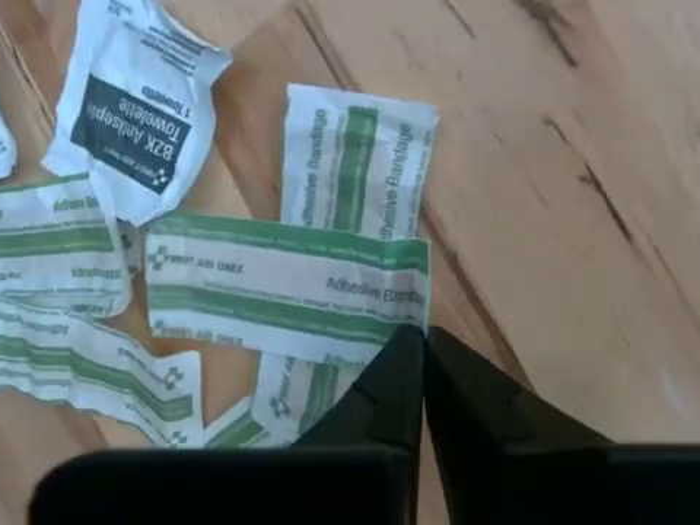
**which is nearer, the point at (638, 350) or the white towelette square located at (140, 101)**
The point at (638, 350) is closer to the camera.

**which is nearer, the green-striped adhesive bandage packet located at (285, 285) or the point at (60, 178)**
The green-striped adhesive bandage packet located at (285, 285) is closer to the camera.

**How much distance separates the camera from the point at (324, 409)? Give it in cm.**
12cm, roughly.

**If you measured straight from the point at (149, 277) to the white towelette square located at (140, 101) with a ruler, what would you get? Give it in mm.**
About 47mm apart.

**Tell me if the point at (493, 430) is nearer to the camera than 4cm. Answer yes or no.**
no

